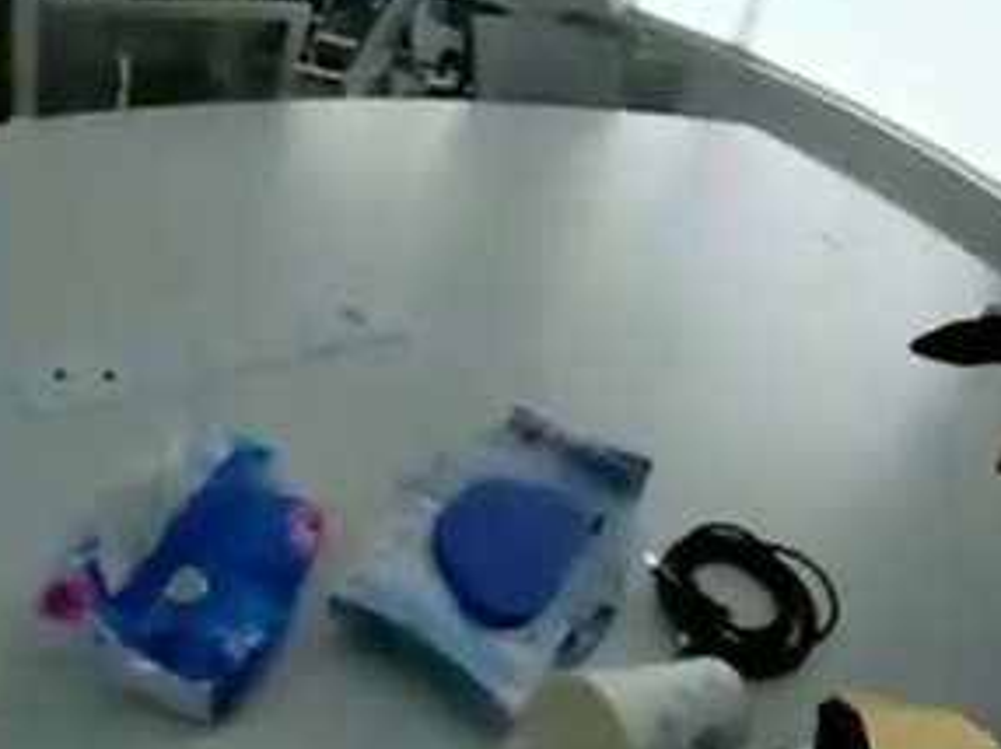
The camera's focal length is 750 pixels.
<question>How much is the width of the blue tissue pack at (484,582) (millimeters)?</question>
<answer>Roughly 132 mm.</answer>
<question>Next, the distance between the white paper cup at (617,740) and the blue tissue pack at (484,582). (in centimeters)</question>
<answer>11.9 cm</answer>
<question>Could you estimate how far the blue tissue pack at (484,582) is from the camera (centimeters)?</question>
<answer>About 35.0 cm.</answer>
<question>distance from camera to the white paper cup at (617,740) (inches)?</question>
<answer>I'd say 9.6 in.</answer>
